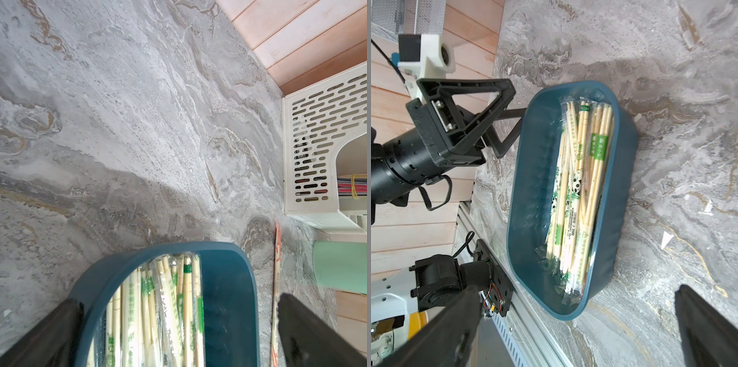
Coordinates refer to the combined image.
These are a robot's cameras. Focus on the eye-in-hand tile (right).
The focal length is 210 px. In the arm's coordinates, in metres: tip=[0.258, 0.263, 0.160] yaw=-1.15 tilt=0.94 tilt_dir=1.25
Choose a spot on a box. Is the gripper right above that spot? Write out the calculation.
Box: at (533, 178)
Going straight down, the gripper lands at: (689, 251)
Offset right in the picture ≈ -0.208 m
Offset up in the picture ≈ 0.080 m
Picture right, in the arm's axes = (cos(yaw), sin(yaw)) = (cos(-1.15), sin(-1.15)) = (0.408, -0.913)
Picture up, in the arm's axes = (-sin(yaw), cos(yaw)) = (0.913, 0.408)
Move = offset right × picture right + offset up × picture up = -0.208 × (0.408, -0.913) + 0.080 × (0.913, 0.408) = (-0.012, 0.223) m
Target = tip + move = (0.258, 0.263) + (-0.012, 0.223) = (0.246, 0.486) m
Distance to move = √((-0.012)² + 0.223²) = 0.223 m
Lined up (within 0.02 m)? 0.223 ≥ 0.02, so no
